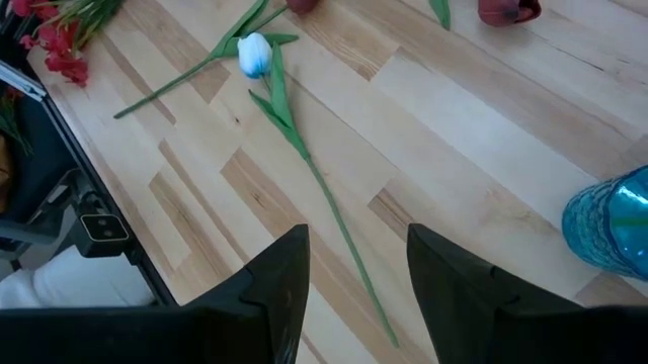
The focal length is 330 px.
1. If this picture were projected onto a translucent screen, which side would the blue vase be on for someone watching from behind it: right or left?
Left.
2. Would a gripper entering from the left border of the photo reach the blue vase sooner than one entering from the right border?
No.
